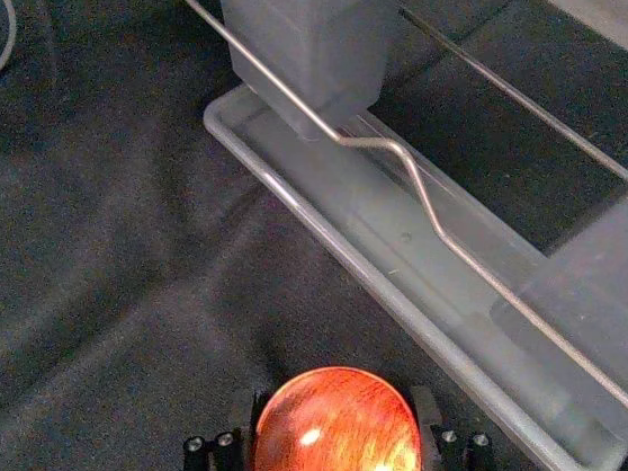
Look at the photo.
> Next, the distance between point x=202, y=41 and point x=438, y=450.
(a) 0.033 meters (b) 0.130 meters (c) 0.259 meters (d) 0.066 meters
(c) 0.259 meters
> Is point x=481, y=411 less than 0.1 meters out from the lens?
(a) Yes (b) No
(b) No
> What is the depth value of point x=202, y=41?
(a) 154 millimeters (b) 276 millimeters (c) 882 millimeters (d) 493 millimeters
(b) 276 millimeters
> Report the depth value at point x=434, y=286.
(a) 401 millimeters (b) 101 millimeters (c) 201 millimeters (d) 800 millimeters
(c) 201 millimeters
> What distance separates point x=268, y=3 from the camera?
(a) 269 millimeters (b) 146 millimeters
(b) 146 millimeters
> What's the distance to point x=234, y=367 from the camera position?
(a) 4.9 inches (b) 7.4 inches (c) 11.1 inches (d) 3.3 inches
(b) 7.4 inches
